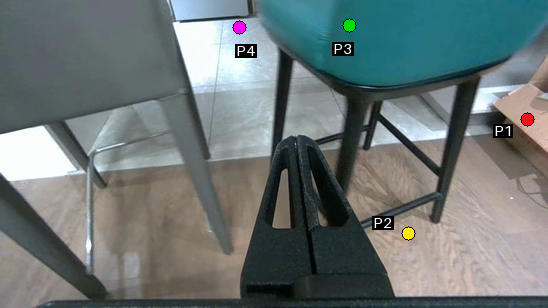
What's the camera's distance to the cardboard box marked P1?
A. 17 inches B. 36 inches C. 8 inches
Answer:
B. 36 inches
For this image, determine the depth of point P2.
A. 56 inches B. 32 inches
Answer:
B. 32 inches
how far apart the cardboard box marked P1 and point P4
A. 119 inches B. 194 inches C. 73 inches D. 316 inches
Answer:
C. 73 inches
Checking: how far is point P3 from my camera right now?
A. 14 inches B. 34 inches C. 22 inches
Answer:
A. 14 inches
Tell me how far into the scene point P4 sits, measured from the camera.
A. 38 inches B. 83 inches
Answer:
B. 83 inches
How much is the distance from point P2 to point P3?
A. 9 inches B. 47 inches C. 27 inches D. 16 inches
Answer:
C. 27 inches
